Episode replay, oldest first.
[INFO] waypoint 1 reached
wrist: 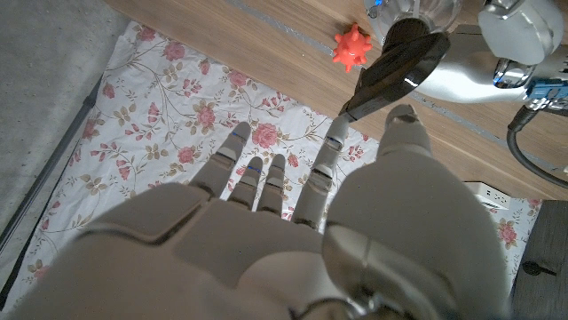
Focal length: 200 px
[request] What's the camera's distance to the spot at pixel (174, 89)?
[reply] 62 cm
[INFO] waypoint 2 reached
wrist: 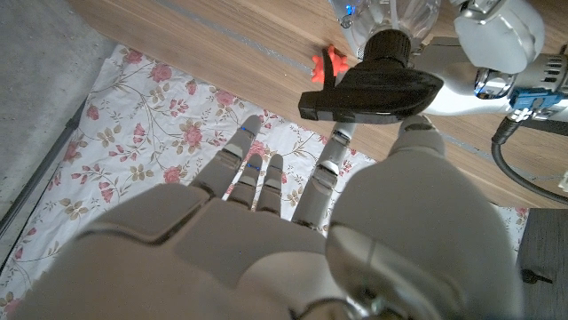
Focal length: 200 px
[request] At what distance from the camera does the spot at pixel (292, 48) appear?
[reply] 39 cm
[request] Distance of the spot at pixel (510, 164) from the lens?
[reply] 47 cm
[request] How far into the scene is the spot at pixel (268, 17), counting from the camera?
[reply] 34 cm
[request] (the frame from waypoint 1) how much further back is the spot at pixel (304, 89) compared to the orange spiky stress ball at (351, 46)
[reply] 25 cm
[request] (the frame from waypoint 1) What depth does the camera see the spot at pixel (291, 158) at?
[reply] 67 cm
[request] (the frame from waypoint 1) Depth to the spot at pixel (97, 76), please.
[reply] 59 cm
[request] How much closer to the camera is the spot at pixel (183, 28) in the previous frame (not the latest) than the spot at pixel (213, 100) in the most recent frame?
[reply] 12 cm
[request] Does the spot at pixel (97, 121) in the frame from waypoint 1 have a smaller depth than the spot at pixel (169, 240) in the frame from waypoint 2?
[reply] no
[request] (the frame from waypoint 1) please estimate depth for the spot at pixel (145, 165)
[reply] 60 cm
